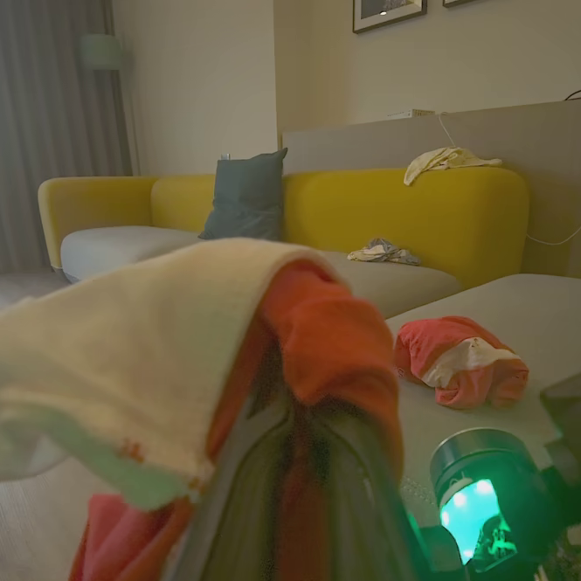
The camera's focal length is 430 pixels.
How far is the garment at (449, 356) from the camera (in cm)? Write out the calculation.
Actual size ≈ 15.9 cm
Edges: (406, 323), (510, 403)
Size in pixels = √((510 - 406)² + (403 - 323)²) = 131 px
Distance from the camera = focal length · actual size / size in pixels = 430 · 15.9 / 131 = 52.2 cm
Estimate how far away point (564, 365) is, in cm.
62.6
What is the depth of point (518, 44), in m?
1.676
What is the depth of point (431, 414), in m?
0.527
